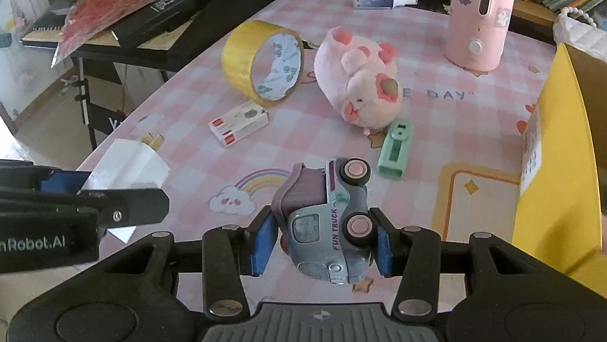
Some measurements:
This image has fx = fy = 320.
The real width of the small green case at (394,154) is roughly 0.024 meters.
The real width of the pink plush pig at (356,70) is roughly 0.094 meters.
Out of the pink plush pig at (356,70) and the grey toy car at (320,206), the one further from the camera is the pink plush pig.
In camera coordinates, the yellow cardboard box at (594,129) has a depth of 0.243 meters.
